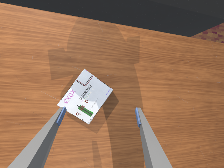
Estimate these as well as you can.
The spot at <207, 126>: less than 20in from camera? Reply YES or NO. YES
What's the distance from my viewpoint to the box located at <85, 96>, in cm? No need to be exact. 19cm
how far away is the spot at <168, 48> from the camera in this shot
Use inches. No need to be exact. 10in
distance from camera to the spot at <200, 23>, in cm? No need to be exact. 76cm
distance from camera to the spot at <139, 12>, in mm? 682mm
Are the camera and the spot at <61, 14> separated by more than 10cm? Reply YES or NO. YES
